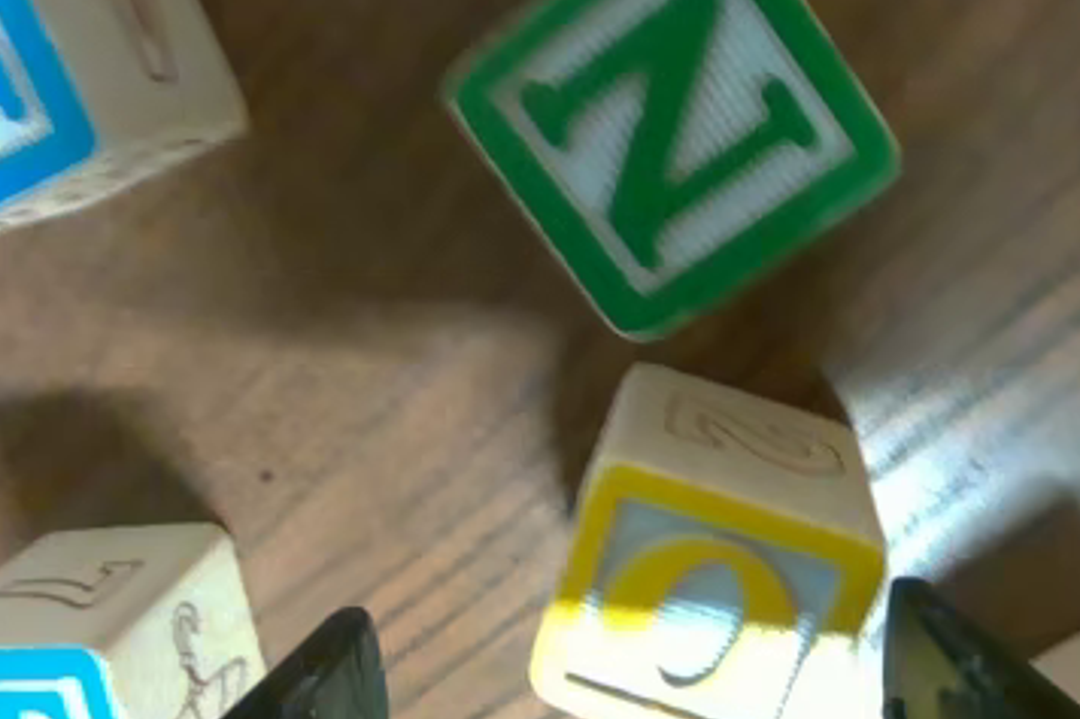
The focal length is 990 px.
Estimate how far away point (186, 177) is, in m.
0.125
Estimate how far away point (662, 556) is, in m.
0.097
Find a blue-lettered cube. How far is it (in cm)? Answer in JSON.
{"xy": [86, 662], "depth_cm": 11.0}
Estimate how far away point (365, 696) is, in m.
0.091
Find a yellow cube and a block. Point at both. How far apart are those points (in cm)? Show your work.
Yellow cube: at (726, 556), depth ≈ 9.6 cm
Block: at (665, 113), depth ≈ 8.4 cm
Gap across the image ≈ 4.1 cm
Depth gap = 9.6 - 8.4 = 1.2 cm
Distance = √(gap across the image² + depth gap²) = √(4.1² + 1.2²) = 4.3 cm
